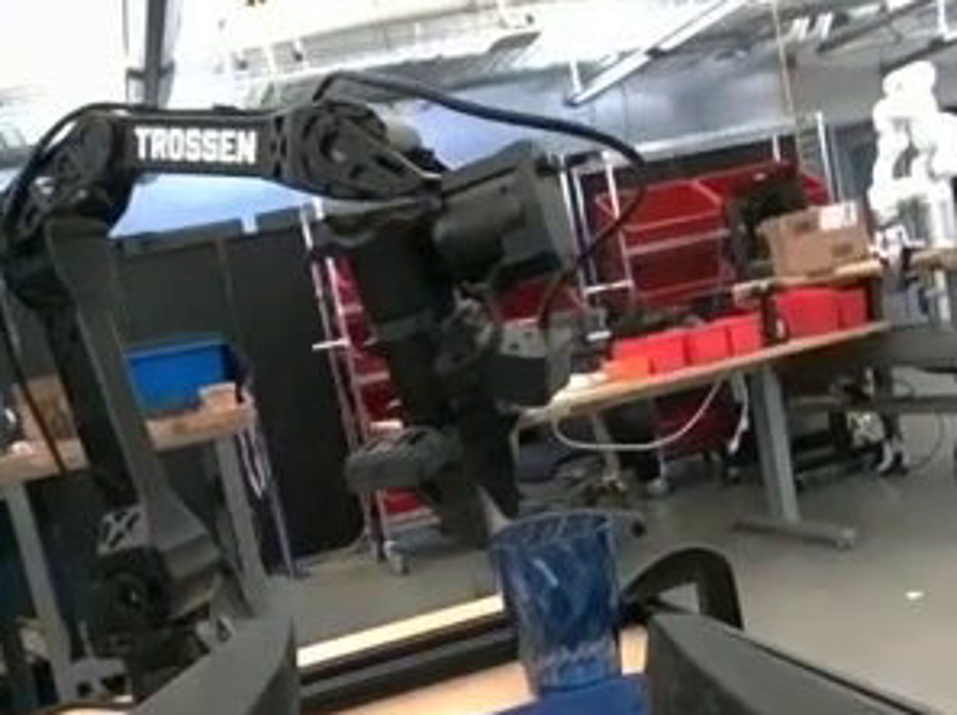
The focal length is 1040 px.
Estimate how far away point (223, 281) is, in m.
3.988
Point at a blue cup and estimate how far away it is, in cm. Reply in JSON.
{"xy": [552, 552], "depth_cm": 68.4}
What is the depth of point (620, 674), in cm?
70.9
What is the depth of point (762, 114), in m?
5.318
